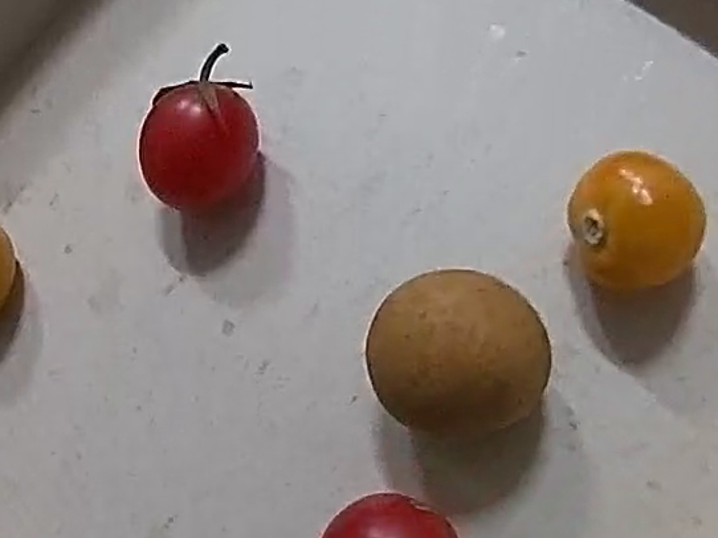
Question: Is the x-value of the orange seen at column 633, row 214 larger than that of the brown fruit seen at column 456, row 351 in the image?
Answer: yes

Question: If the image were rotated 180 degrees, which side would the orange seen at column 633, row 214 be on, right or left?
Answer: left

Question: With image rows numbered from the top starting at zero, is the row number of the orange seen at column 633, row 214 smaller than that of the brown fruit seen at column 456, row 351?
Answer: yes

